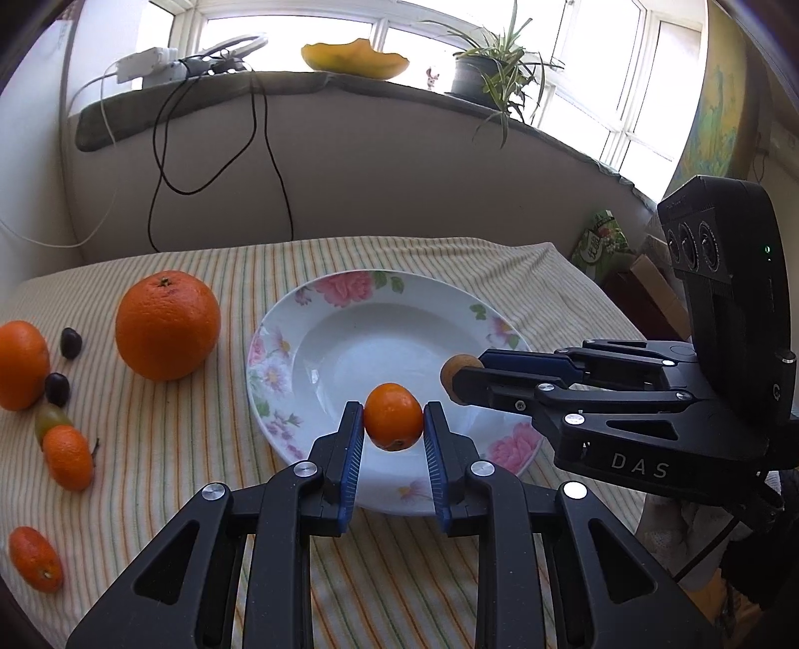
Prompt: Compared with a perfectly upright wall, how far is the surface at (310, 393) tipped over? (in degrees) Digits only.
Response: 57

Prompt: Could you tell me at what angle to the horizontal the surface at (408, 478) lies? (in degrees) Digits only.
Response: 36

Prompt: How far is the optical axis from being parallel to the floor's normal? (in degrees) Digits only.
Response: 49

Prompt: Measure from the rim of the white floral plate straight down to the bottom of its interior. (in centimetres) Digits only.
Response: 3.0

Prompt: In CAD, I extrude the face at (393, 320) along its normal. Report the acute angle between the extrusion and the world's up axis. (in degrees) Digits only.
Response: 28

